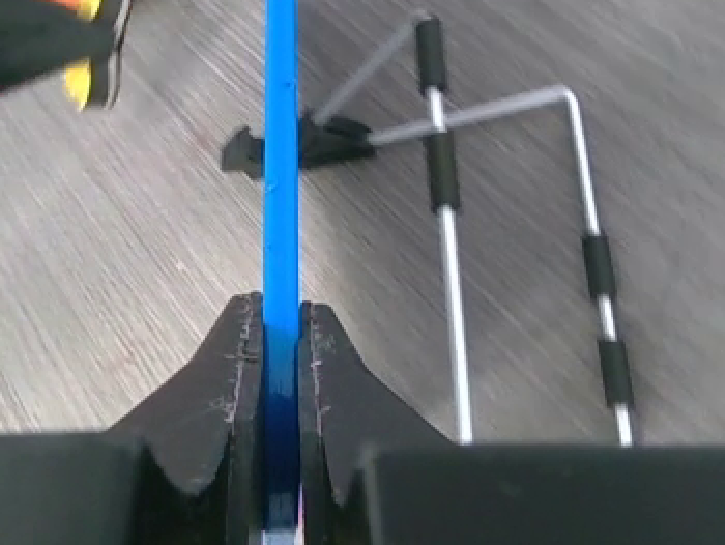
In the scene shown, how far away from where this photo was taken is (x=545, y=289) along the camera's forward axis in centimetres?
34.0

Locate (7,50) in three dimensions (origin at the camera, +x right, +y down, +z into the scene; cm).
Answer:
(-17.1, -10.6, 37.1)

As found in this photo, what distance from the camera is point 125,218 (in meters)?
0.455

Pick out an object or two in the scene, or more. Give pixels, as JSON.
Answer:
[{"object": "wire stand", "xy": [587, 185]}]

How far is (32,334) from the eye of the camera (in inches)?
18.64

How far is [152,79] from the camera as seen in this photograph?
1.520 ft

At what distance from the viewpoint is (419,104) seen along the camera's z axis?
0.380m

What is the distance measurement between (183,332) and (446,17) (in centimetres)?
20.7

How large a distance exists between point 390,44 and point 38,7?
170mm

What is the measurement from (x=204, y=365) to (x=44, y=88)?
0.461 meters

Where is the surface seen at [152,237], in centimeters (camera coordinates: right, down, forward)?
(-11.7, -2.0, 44.3)

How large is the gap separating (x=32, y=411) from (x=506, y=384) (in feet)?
0.919

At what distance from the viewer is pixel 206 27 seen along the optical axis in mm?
450

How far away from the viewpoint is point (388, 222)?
1.238 ft

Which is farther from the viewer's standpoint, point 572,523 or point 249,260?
point 249,260

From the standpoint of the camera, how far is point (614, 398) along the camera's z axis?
320mm

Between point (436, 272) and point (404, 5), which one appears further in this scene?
point (404, 5)

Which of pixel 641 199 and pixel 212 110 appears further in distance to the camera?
pixel 212 110
